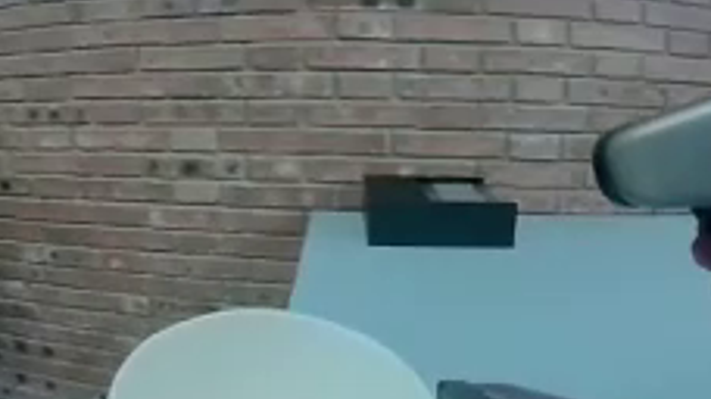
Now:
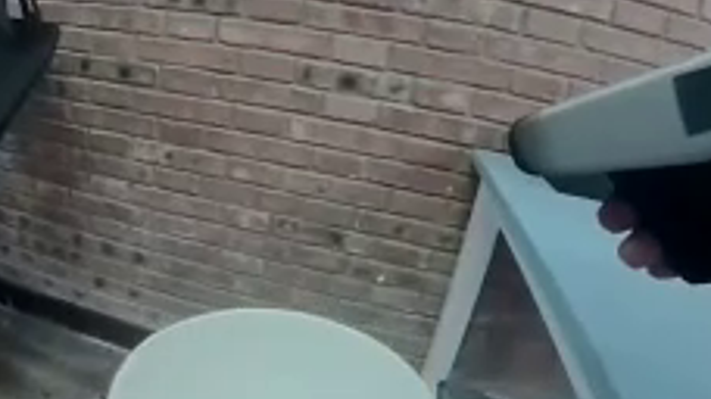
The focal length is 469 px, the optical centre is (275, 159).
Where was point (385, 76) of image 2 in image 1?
[220, 158]
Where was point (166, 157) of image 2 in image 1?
[52, 256]
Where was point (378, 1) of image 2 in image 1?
[201, 92]
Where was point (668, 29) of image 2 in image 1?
[484, 62]
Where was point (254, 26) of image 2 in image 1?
[102, 131]
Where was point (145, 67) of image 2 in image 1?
[21, 178]
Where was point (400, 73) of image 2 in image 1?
[233, 153]
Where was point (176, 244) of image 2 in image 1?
[75, 335]
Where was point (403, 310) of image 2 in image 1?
hidden
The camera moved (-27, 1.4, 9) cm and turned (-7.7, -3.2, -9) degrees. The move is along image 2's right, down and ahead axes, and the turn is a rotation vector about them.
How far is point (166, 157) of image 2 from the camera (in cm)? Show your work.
Same point in image 1: (52, 256)
Lens distortion: too large to triangulate
Depth by eye: about 106.9 cm
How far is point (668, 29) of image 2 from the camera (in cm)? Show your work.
Same point in image 1: (484, 62)
Lens distortion: too large to triangulate
Depth by eye: about 75.1 cm
